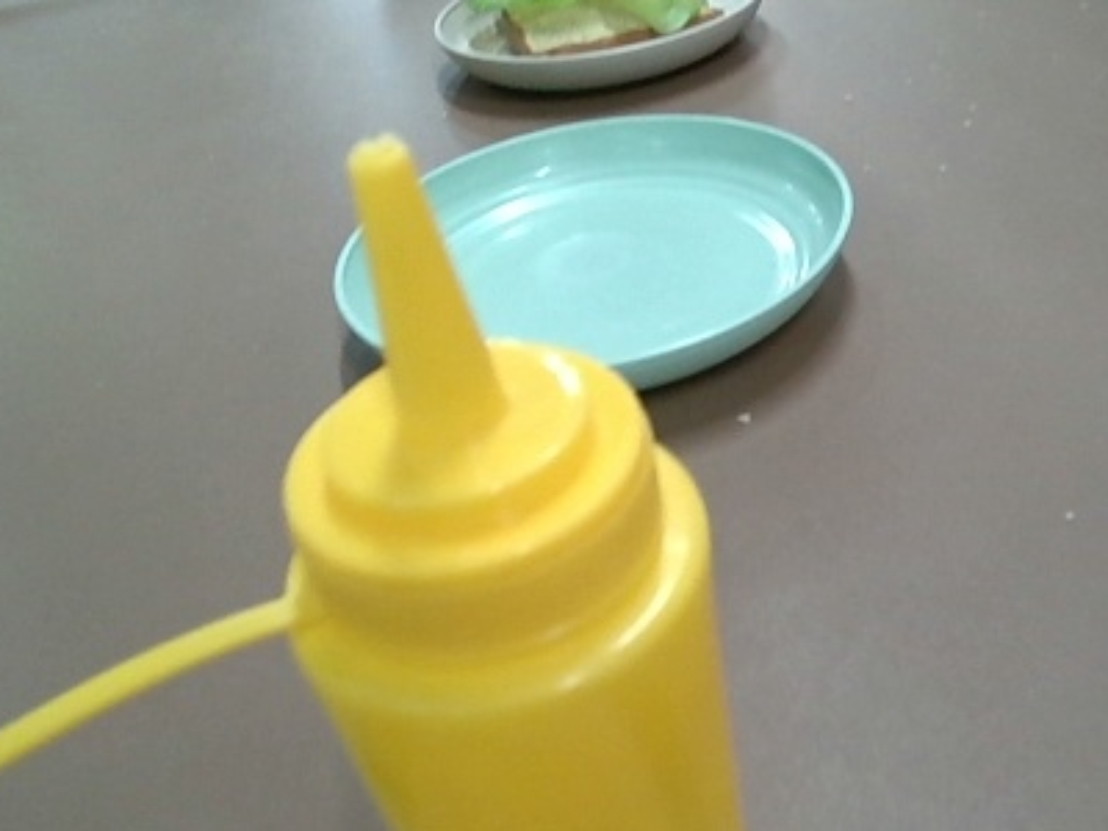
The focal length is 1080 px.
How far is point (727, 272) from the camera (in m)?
0.41
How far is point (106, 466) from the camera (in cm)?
37.5
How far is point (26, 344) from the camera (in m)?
0.45
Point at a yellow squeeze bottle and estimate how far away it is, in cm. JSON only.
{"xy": [505, 613], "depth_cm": 9.8}
